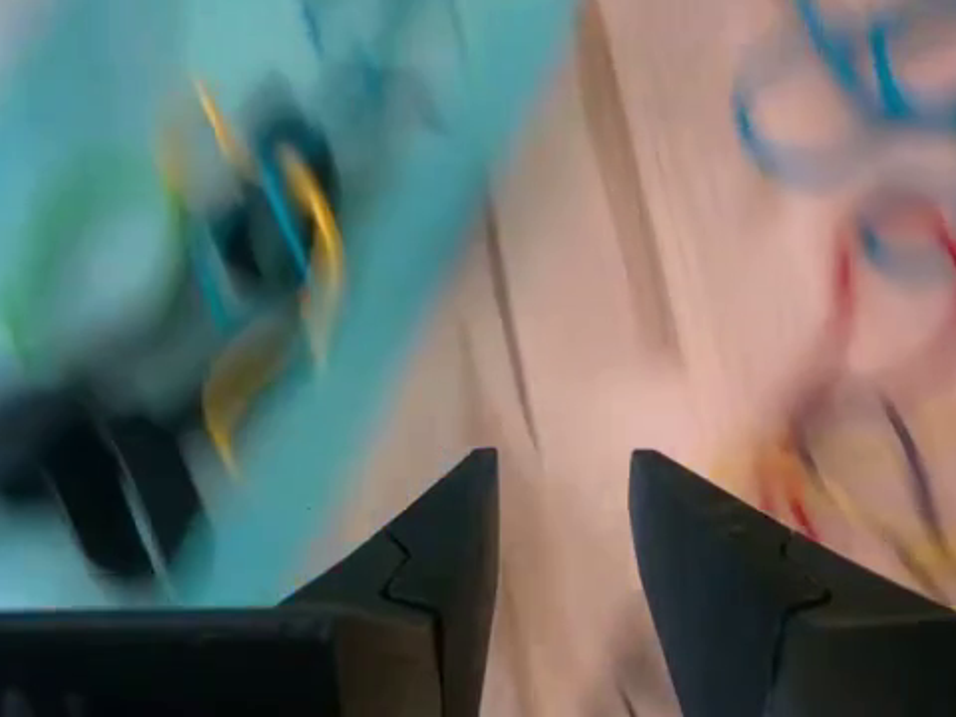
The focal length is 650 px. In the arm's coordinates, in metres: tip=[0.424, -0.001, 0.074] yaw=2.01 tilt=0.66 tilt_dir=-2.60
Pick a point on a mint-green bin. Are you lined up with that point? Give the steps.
Mint-green bin: at (415, 72)
Spot straight below the gripper: (566, 509)
Error right in the picture: about -0.042 m
Error up in the picture: about 0.129 m
Picture right, in the arm's axes = (cos(yaw), sin(yaw)) = (cos(2.01), sin(2.01)) = (-0.425, 0.905)
Picture up, in the arm's axes = (-sin(yaw), cos(yaw)) = (-0.905, -0.425)
Move = error right * picture right + error up * picture up = -0.042 * (-0.425, 0.905) + 0.129 * (-0.905, -0.425) = (-0.099, -0.093) m
New position = tip + move = (0.424, -0.001) + (-0.099, -0.093) = (0.325, -0.094) m
Distance to move = sqrt((-0.099)^2 + (-0.093)^2) = 0.136 m
Lined up (within 0.02 m)? 0.136 >= 0.02, so no
